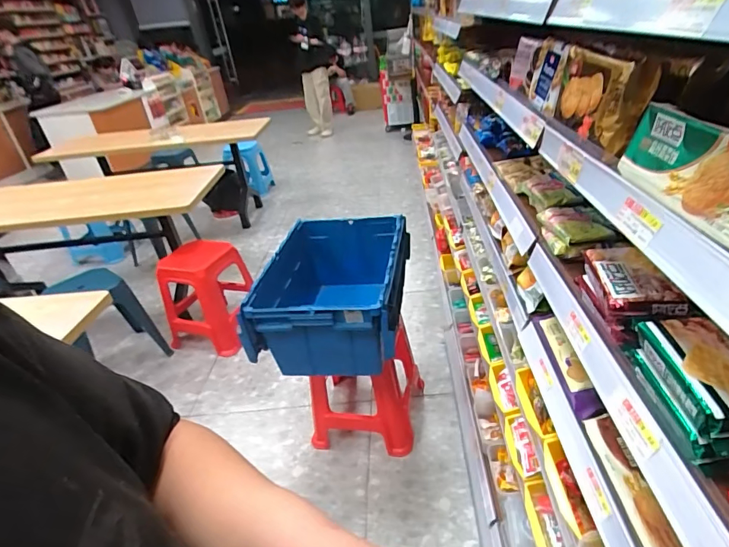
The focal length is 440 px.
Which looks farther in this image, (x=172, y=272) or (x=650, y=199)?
(x=172, y=272)

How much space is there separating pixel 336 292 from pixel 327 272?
9.9 cm

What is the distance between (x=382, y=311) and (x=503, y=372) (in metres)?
0.392

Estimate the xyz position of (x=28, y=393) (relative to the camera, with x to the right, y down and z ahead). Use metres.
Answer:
(-0.161, 0.058, 0.227)

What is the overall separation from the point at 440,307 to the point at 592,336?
6.247 feet

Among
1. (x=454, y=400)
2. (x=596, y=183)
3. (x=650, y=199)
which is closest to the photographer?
(x=650, y=199)

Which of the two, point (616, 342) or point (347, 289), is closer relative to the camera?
point (616, 342)

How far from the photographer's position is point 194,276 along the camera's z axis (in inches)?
90.19

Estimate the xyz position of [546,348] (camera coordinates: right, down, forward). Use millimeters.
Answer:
(329, 136, 757)

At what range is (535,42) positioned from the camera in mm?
849

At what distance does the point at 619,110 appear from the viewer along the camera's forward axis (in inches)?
18.30

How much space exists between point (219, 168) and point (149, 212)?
48.6 centimetres

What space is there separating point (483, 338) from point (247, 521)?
1.215 m

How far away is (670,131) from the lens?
15.25 inches

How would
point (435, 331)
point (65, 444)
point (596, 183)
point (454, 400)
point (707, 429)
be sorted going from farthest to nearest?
point (435, 331) > point (454, 400) > point (596, 183) > point (707, 429) > point (65, 444)

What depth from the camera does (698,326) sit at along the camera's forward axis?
1.326 ft

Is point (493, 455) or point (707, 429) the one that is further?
point (493, 455)

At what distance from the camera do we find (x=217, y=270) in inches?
93.80

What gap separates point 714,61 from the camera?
42.9 centimetres

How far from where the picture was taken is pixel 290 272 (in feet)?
5.321

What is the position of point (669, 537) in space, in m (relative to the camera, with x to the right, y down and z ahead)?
(0.330, 0.286, 0.442)

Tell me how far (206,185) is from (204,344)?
3.146 feet

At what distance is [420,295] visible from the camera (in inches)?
103.41
